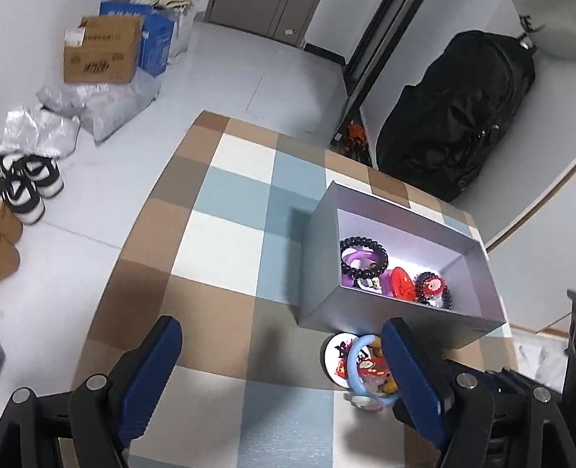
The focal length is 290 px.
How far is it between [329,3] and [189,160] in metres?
2.341

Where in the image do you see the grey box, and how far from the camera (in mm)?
(376,303), 175 mm

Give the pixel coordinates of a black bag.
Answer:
[457,112]

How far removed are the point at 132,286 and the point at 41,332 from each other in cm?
51.4

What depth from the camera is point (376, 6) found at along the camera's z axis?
1.733m

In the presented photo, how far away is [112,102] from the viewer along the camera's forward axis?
75.2cm

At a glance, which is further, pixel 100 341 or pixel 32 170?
pixel 32 170

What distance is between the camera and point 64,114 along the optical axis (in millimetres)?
710

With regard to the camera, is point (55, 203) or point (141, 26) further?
point (141, 26)

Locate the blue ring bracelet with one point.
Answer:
(364, 369)

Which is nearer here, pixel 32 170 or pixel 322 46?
pixel 32 170

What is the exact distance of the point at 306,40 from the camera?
80.77 inches

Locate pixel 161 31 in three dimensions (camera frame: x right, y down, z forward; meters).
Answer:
(-0.509, -0.843, 0.917)

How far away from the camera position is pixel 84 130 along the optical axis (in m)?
0.787

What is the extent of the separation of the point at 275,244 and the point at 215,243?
0.050 metres

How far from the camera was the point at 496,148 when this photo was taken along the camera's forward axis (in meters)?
0.498

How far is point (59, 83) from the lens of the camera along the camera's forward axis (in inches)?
26.93

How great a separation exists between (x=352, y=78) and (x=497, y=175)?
64.94 inches

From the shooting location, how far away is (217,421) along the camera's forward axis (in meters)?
0.145

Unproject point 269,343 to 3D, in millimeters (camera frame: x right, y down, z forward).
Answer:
(-12, 74, 190)
